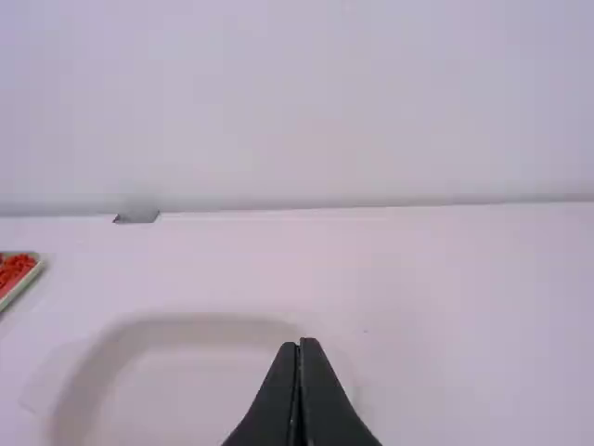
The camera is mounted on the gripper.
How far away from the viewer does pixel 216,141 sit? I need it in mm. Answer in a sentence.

The range from the camera to pixel 216,141 is 542 millimetres.

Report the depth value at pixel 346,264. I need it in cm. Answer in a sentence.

Pixel 346,264 lies at roughly 45.1 centimetres from the camera.

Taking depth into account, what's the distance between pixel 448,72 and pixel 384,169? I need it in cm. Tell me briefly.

Straight-line distance, pixel 448,72 to pixel 384,169: 16.1 centimetres.

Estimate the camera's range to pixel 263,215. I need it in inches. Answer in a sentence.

Pixel 263,215 appears at a camera distance of 22.2 inches.

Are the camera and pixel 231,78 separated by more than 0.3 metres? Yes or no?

Yes.

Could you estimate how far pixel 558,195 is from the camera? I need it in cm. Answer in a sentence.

Measured from the camera, pixel 558,195 is 59.9 centimetres away.

